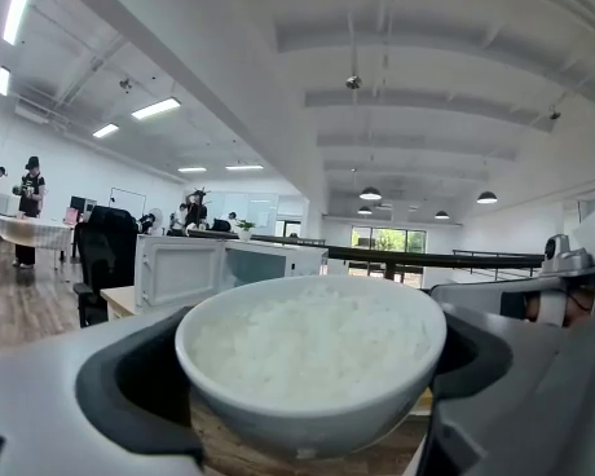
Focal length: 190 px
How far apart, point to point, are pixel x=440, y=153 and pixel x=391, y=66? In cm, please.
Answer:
Roughly 280.2 centimetres.
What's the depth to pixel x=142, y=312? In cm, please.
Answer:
Pixel x=142, y=312 sits about 48.8 centimetres away.
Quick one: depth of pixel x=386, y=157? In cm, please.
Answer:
445.8 centimetres or so.
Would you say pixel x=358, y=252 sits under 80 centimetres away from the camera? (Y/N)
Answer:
N
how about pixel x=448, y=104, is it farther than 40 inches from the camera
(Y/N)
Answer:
Y
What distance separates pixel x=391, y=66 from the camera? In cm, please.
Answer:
It's about 206.8 centimetres away.
